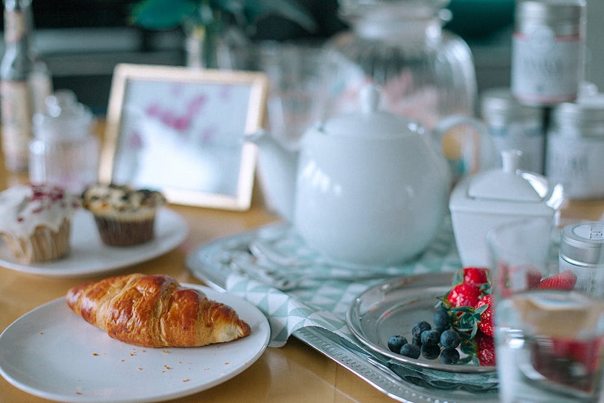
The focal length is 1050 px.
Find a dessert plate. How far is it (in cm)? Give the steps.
Position in the image: (403, 316)
Opposite edges: (357, 296), (494, 367)
Size in pixels = √((494 - 357)² + (367 - 296)²) = 154 px
Physical size ≈ 13.0 cm
Depth = focal length × physical size / size in pixels = 1050 × 13.0 / 154 = 88.6 cm
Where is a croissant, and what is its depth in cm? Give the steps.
Position in the image: (155, 311)
Opposite edges: (68, 296), (249, 329)
Size in pixels = √((249 - 68)² + (329 - 296)²) = 184 px
Physical size ≈ 14.7 cm
Depth = focal length × physical size / size in pixels = 1050 × 14.7 / 184 = 83.9 cm
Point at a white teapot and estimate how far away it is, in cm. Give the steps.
Position in the image: (364, 183)
Opposite edges: (266, 178), (449, 183)
Size in pixels = √((449 - 266)² + (183 - 178)²) = 183 px
Physical size ≈ 16.9 cm
Depth = focal length × physical size / size in pixels = 1050 × 16.9 / 183 = 97.0 cm
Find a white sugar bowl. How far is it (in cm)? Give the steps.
Position in the image: (498, 204)
Opposite edges: (453, 232), (544, 176)
Size in pixels = √((544 - 453)² + (232 - 176)²) = 107 px
Physical size ≈ 9.4 cm
Depth = focal length × physical size / size in pixels = 1050 × 9.4 / 107 = 92.2 cm
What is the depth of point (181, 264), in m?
1.042
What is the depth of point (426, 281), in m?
0.928
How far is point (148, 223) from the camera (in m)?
1.065
